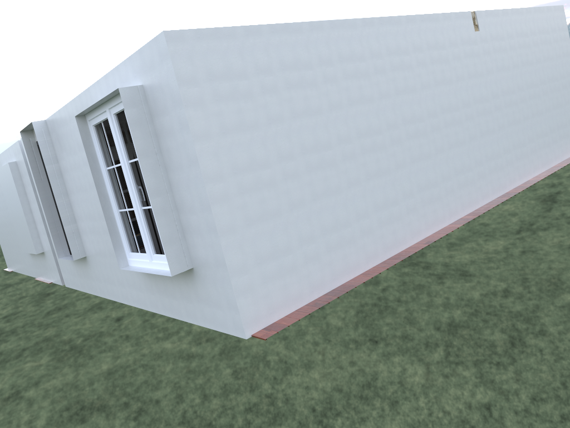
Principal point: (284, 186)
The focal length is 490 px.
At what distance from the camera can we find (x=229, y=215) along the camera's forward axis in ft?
15.7

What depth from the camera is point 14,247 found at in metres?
12.9

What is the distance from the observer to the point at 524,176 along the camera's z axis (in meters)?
8.59

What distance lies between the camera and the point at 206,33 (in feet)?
15.7

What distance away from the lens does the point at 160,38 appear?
4.57 m

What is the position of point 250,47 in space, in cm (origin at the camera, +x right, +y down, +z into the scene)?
(-35, -144, 510)

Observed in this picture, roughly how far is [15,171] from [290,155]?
7.49m

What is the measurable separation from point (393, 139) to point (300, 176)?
1.70 meters

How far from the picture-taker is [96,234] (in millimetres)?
7490

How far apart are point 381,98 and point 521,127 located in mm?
3723

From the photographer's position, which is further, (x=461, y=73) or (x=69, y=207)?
(x=69, y=207)

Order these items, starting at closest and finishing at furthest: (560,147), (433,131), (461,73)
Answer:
1. (433,131)
2. (461,73)
3. (560,147)

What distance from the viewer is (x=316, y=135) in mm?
5588

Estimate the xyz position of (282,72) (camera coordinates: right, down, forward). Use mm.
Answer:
(-27, -1231, 5344)

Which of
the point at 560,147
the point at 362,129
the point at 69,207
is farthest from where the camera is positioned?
the point at 560,147

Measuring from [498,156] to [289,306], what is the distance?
4847mm

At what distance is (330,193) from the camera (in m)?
5.65

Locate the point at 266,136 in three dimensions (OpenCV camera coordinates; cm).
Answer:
(-19, -52, 514)

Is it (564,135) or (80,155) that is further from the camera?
(564,135)

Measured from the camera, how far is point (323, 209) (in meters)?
5.57

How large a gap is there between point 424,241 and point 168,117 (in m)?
3.73

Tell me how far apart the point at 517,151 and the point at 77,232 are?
24.8 feet

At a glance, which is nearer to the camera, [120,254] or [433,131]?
[120,254]
